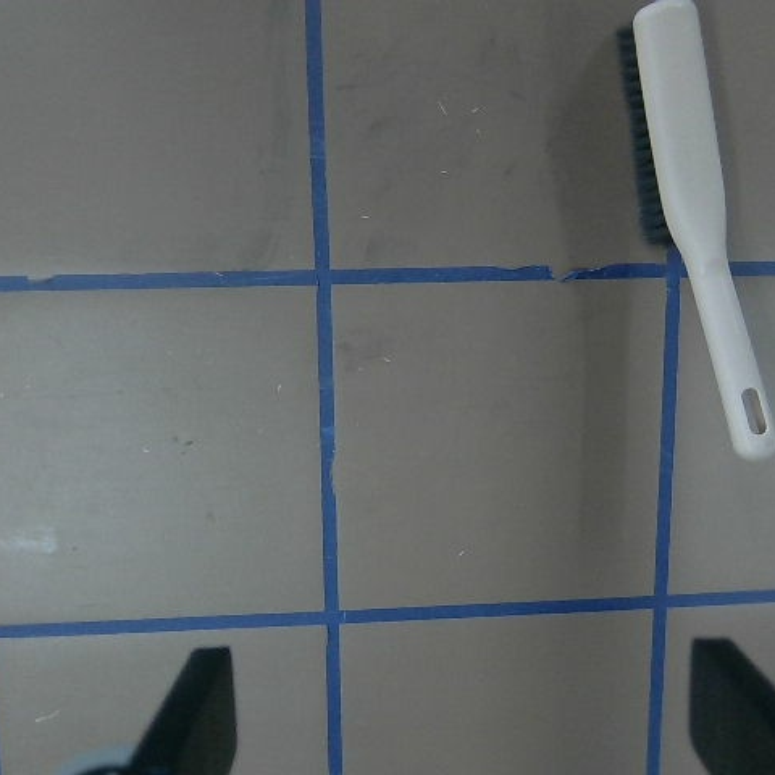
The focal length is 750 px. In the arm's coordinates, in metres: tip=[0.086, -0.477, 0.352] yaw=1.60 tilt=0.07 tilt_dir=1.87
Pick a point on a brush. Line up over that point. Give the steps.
Brush: at (682, 205)
Going straight down, the gripper lands at: (386, 431)
Error right in the image ≈ 0.178 m
Error up in the image ≈ 0.140 m
Image right, in the arm's axes = (cos(yaw), sin(yaw)) = (cos(1.60), sin(1.60)) = (-0.029, 1.000)
Image up, in the arm's axes = (-sin(yaw), cos(yaw)) = (-1.000, -0.029)
Move = error right × image right + error up × image up = 0.178 × (-0.029, 1.000) + 0.140 × (-1.000, -0.029) = (-0.145, 0.174) m
Target = tip + move = (0.086, -0.477) + (-0.145, 0.174) = (-0.059, -0.303) m
Distance to move = √((-0.145)² + 0.174²) = 0.226 m
Lined up before the move (within 0.02 m)? 0.226 ≥ 0.02, so no
